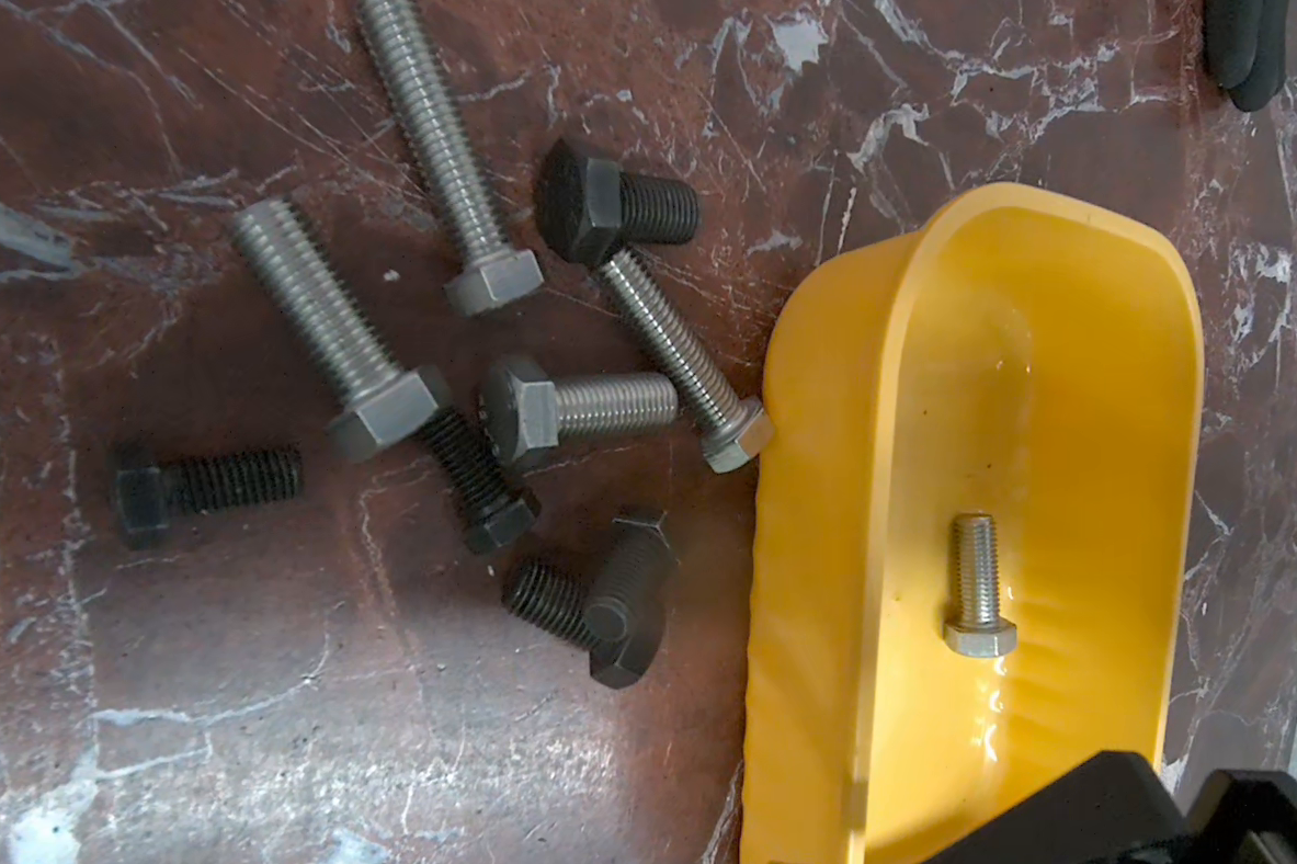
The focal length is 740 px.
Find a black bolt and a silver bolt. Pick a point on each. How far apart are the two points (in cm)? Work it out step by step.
Black bolt: pixel (604, 205), depth ≈ 17.3 cm
Silver bolt: pixel (736, 429), depth ≈ 20.8 cm
Offset across the image ≈ 5.6 cm
Depth offset = 20.8 − 17.3 = 3.5 cm
Straight-line distance = √(offset across the image² + depth offset²) = √(5.6² + 3.5²) = 6.6 cm
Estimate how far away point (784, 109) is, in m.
0.227
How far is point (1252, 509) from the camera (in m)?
0.466
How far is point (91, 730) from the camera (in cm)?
14.9
